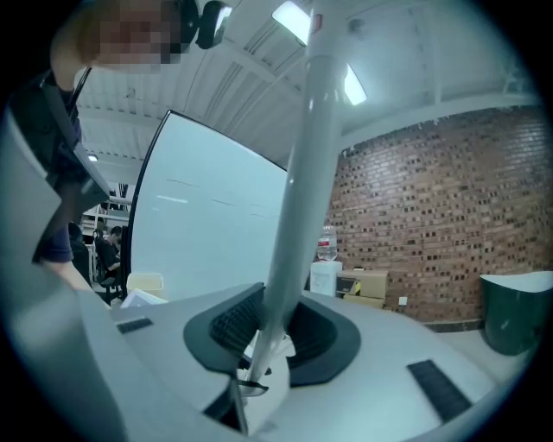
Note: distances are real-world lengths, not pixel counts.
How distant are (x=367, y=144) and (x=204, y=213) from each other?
6.898ft

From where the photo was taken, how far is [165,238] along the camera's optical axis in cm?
41.6

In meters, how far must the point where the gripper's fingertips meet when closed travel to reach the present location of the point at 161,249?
0.523

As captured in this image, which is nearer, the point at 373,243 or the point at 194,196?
the point at 194,196

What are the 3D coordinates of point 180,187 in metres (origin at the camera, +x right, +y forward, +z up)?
(-0.405, 0.478, 0.131)

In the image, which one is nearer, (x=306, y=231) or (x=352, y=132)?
(x=306, y=231)

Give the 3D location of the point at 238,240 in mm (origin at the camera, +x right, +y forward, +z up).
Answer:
(-195, 664, -115)

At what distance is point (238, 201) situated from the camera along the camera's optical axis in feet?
2.290

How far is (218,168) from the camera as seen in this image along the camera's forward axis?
0.624m

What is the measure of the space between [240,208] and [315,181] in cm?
67.7

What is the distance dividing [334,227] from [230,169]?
1370mm

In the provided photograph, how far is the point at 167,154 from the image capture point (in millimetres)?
435

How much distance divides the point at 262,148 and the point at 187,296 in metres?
2.624

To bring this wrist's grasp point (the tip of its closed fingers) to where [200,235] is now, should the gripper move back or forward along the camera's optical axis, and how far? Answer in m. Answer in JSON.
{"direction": "forward", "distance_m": 0.418}

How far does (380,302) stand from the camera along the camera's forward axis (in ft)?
2.886

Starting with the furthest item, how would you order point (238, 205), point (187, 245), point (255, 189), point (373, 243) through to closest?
1. point (373, 243)
2. point (255, 189)
3. point (238, 205)
4. point (187, 245)

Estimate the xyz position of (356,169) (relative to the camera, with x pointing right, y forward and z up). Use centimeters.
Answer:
(111.9, 157.8, 67.6)

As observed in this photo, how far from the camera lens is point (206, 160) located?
0.579 metres

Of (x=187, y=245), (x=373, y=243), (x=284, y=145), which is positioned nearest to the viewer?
(x=187, y=245)

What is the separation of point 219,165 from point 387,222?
1738 mm

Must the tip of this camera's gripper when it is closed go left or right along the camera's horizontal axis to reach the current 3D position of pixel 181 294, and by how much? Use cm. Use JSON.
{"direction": "left", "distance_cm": 37.5}

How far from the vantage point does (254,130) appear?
1936 millimetres

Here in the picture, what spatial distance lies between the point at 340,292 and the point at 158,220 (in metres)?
1.643

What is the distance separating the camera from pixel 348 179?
5.441ft

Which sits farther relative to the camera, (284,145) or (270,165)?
(284,145)

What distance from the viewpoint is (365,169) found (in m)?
1.488

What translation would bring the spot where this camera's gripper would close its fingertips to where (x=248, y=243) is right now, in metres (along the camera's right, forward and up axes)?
(-0.143, 0.604, -0.084)
